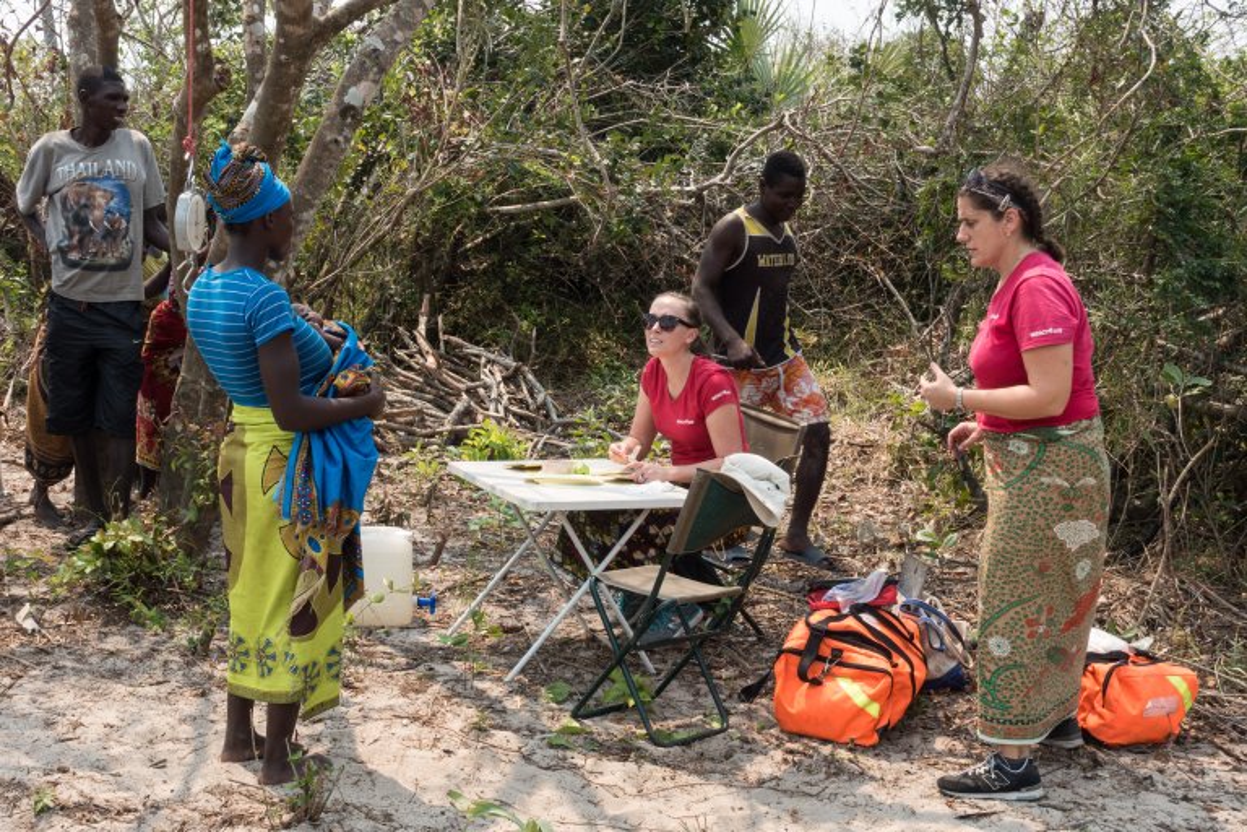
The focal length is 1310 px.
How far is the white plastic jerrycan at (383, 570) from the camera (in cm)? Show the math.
Edge pixels: (391, 526), (381, 628)
Real size ~ 38.5 cm
Size in the image = sqrt((391 - 381)**2 + (628 - 526)**2) = 102 px
Distance from the camera = focal length * real size / size in the image = 1310 * 38.5 / 102 = 494.5 cm
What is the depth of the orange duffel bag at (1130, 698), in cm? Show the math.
Edge pixels: (1079, 698), (1197, 698)
Real size ~ 37.1 cm
Size in the image = 1197 - 1079 = 118 px
Distance from the camera = focal length * real size / size in the image = 1310 * 37.1 / 118 = 411.9 cm
